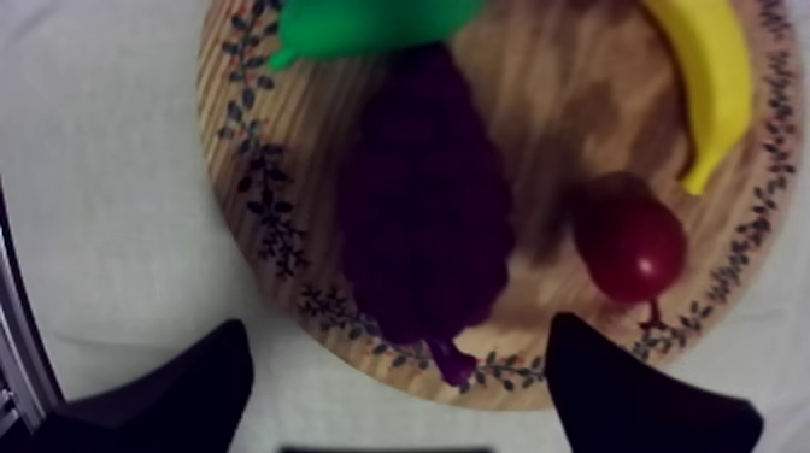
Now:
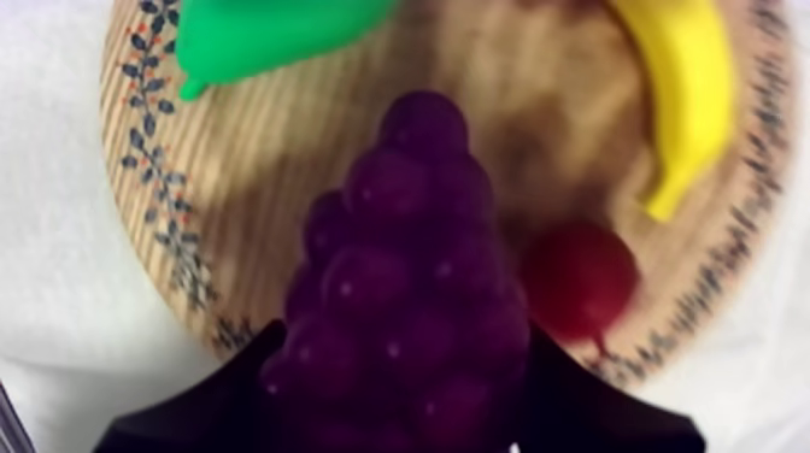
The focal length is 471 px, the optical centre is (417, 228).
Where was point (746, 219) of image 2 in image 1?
[766, 198]
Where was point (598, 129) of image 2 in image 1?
[640, 114]
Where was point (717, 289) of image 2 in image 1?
[745, 262]
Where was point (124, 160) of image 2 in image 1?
[221, 132]
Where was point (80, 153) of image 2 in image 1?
[166, 129]
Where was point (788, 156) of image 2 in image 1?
[797, 139]
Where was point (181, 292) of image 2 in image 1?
[264, 259]
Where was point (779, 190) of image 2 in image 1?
[792, 171]
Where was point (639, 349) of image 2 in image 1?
[681, 318]
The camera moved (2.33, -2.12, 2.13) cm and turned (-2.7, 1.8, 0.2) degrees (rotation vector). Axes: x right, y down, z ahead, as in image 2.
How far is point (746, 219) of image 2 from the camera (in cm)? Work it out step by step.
Match in image 1: (766, 198)
Lens distortion: too large to triangulate
Depth ≈ 16.6 cm
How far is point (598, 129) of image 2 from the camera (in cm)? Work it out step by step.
Match in image 1: (640, 114)
Lens distortion: too large to triangulate
Depth ≈ 15.3 cm
